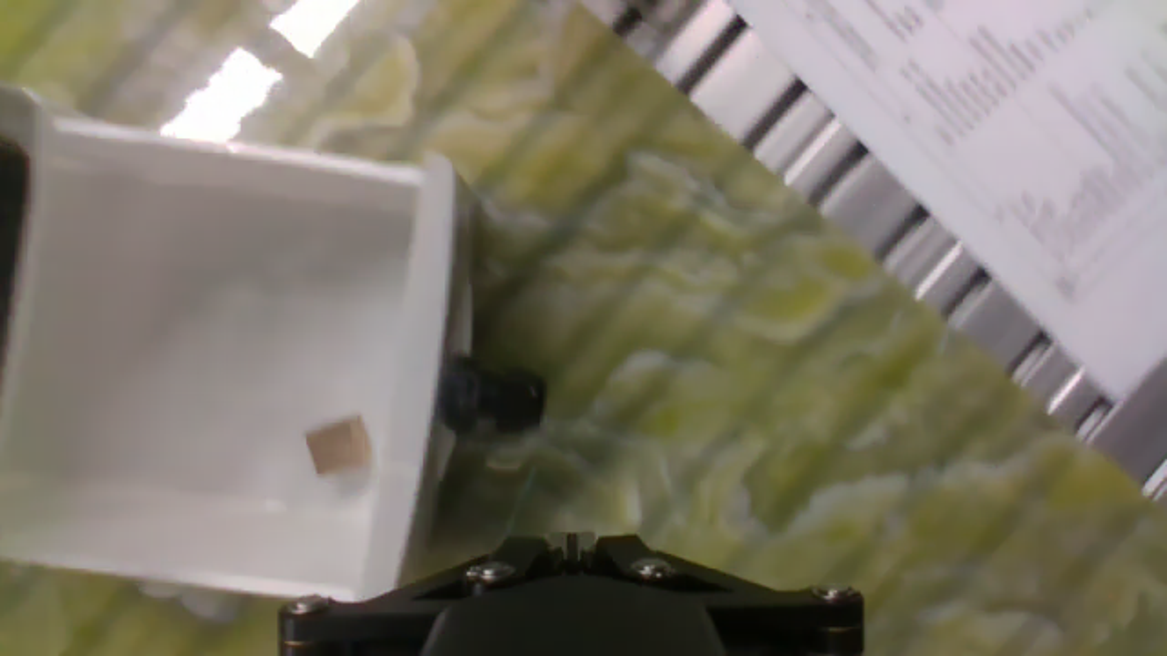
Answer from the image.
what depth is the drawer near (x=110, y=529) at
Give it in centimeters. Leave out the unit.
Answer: 32.9
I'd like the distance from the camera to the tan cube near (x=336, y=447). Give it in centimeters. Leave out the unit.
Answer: 37.1
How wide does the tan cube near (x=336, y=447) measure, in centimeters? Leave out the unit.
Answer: 2.6
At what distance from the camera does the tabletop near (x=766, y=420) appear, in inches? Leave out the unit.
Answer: 14.7
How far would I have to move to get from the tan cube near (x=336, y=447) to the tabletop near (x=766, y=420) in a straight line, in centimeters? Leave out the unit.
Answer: 19.5
